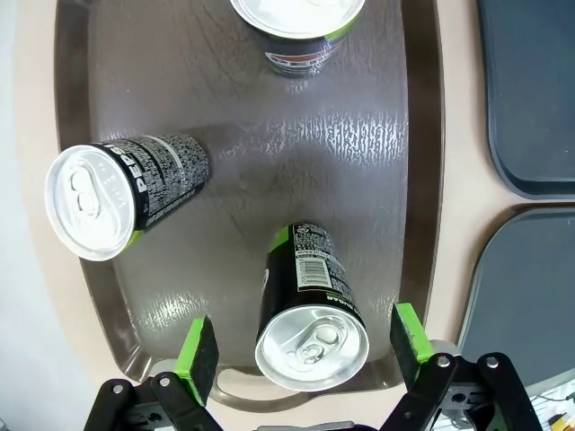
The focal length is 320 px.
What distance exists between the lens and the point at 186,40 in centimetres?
19.8

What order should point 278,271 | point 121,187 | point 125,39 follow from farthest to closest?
point 125,39, point 278,271, point 121,187

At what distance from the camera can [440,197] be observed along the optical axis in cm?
21.2

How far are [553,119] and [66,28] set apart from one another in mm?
417

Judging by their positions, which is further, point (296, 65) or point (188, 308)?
point (188, 308)

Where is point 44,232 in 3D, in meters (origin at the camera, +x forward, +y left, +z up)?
(0.254, 0.246, 0.000)

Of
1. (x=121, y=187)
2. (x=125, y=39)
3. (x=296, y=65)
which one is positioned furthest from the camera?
(x=125, y=39)

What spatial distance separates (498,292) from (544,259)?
0.205ft

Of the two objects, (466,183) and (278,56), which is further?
(466,183)

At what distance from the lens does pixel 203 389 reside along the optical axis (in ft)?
0.333

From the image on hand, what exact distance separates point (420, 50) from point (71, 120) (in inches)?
10.59

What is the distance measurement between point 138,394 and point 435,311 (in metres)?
0.263

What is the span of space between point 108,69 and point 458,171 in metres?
0.288

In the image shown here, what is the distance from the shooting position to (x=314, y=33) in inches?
3.84

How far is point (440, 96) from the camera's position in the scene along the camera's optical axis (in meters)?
0.192

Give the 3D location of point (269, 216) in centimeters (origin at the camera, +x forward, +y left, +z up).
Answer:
(24.3, 1.9, 1.2)

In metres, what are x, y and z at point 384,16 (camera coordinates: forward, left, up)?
(0.191, -0.065, 0.155)

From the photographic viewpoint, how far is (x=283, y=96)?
0.213 m

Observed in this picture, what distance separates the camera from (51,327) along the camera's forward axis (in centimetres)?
29.7

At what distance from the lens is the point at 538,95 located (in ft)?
0.671

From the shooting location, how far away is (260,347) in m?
0.138

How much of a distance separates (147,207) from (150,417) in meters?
0.086

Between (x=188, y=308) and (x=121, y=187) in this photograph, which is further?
(x=188, y=308)
